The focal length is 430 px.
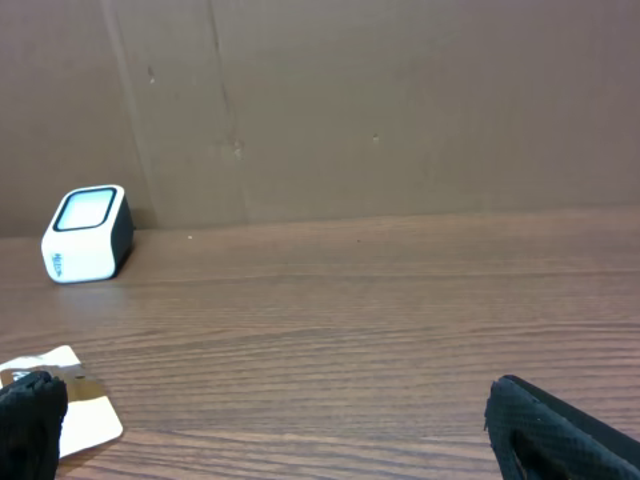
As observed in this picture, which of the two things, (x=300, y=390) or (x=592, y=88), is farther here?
(x=592, y=88)

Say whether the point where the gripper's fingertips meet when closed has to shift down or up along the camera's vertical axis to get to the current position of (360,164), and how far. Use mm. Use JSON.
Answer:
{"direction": "up", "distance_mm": 138}

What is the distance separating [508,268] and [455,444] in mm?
243

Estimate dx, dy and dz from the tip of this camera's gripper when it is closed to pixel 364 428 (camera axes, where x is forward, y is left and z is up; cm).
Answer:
(21.1, -3.9, -9.7)

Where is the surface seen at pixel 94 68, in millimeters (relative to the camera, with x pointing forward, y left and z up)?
(565, 310, 235)

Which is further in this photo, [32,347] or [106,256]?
[106,256]

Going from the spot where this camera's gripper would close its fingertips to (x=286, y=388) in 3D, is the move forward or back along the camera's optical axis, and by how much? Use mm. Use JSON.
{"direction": "forward", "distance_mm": 249}

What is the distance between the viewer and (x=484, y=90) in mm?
547

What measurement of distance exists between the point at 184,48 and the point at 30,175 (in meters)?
0.335

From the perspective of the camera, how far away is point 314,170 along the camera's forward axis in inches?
23.89

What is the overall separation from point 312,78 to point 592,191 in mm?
395

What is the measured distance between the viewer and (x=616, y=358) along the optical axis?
0.350 meters

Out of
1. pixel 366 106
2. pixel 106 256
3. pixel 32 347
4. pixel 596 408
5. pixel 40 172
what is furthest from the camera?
pixel 40 172

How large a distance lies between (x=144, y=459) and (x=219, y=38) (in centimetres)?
47.9

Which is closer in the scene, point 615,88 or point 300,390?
point 300,390

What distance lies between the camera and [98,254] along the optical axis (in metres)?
0.510

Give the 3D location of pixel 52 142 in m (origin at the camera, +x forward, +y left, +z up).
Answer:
(0.618, 0.404, 0.148)

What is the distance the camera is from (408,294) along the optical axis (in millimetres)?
449

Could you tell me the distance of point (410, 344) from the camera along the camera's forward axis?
15.01 inches

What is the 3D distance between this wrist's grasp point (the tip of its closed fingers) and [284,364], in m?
0.284

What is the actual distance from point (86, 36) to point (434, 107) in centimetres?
46.7

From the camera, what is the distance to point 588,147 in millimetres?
569

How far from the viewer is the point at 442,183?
602 mm

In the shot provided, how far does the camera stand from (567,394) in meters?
0.322

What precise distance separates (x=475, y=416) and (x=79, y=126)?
61.9 centimetres

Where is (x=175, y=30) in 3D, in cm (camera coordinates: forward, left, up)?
(53.7, 18.6, 26.9)

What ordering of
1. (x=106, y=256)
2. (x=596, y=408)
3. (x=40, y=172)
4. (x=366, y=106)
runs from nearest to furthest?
(x=596, y=408) → (x=106, y=256) → (x=366, y=106) → (x=40, y=172)
